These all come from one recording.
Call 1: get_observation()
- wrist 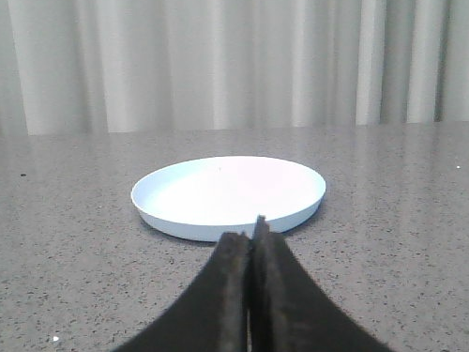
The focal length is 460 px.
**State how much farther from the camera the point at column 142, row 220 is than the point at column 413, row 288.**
My estimate is 12.3 cm.

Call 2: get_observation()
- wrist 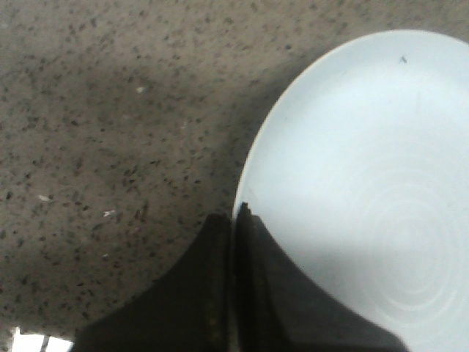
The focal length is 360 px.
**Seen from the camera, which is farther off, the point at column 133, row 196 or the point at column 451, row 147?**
The point at column 451, row 147 lies farther out.

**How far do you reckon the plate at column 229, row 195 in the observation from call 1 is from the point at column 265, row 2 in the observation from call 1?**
My estimate is 38.2 cm.

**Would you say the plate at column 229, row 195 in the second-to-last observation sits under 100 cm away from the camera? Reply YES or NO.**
YES

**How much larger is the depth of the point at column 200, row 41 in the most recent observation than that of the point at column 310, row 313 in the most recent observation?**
That's about 9.9 cm.

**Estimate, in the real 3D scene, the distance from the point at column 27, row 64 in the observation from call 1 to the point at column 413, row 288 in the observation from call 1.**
It comes to 65.6 cm.

